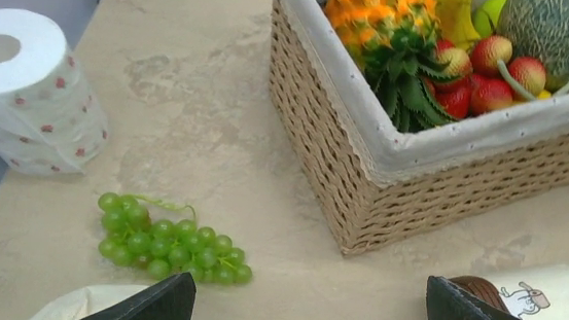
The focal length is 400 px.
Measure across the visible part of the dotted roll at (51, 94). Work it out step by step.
True size ≈ 14.7 cm
Endpoints: (51, 20), (51, 174)
Size in the image = 174 − 20 = 154 px
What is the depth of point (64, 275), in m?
0.369
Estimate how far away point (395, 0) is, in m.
0.313
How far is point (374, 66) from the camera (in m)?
0.329
